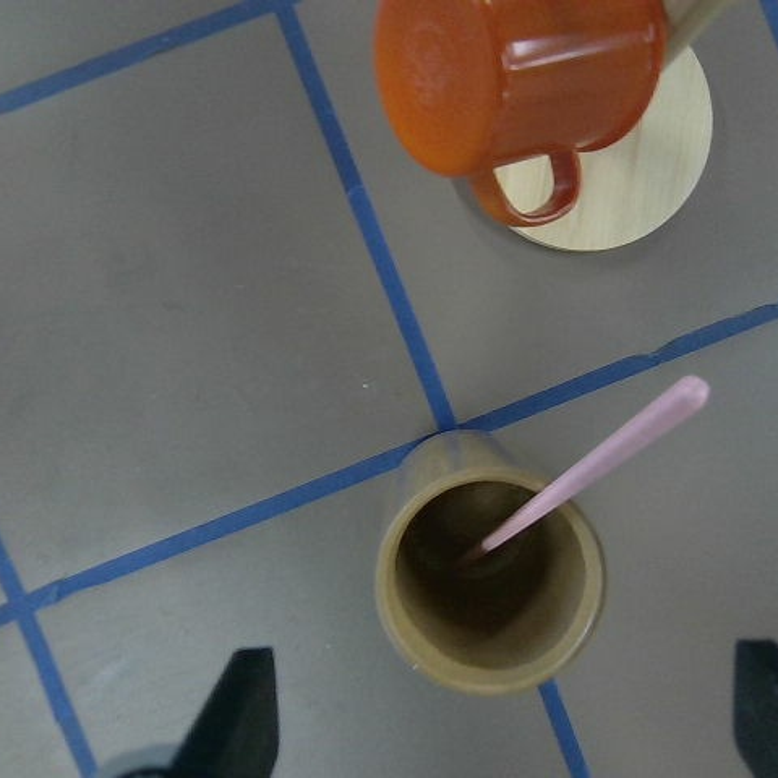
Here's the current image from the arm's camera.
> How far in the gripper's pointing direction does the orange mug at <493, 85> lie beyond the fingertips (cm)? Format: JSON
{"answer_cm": 7.4}
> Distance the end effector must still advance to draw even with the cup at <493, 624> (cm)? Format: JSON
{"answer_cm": 16.0}
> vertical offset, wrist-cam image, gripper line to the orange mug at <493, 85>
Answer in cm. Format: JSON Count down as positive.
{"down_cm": -13.8}
